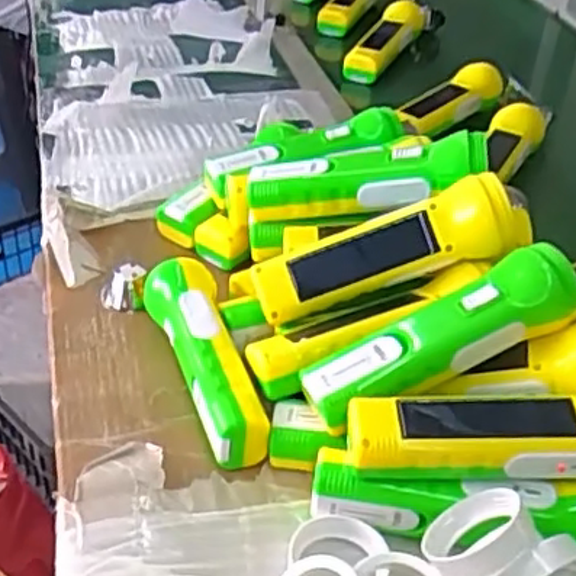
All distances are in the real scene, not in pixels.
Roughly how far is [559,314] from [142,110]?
497 mm

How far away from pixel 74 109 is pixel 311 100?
248mm

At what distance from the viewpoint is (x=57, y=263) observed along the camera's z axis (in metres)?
0.616

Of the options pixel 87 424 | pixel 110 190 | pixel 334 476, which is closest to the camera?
pixel 334 476

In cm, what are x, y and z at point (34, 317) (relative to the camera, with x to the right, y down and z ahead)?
(-45.3, 5.2, 143.8)

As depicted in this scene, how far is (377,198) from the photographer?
551 millimetres

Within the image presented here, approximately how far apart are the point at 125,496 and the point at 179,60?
581mm

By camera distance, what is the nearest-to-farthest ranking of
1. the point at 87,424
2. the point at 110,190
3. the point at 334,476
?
the point at 334,476
the point at 87,424
the point at 110,190

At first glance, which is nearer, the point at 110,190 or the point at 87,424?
the point at 87,424

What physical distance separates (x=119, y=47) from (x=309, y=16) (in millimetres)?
242

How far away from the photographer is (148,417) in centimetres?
52.2

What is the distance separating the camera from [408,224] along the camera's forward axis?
0.512m

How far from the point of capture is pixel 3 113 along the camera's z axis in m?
1.578

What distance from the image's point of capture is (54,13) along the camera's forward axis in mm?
967

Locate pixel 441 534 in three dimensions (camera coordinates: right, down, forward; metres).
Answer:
(0.078, 0.128, 0.428)

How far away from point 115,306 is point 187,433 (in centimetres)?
13.7

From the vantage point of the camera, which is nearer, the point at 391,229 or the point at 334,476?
the point at 334,476

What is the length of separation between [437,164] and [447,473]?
20.8 centimetres

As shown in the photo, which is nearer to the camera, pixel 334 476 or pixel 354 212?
pixel 334 476

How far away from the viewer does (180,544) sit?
17.34 inches

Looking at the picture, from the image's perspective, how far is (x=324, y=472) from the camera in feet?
1.459

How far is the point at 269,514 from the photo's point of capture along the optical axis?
0.466 meters

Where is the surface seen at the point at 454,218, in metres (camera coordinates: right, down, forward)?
(0.097, -0.040, 0.511)
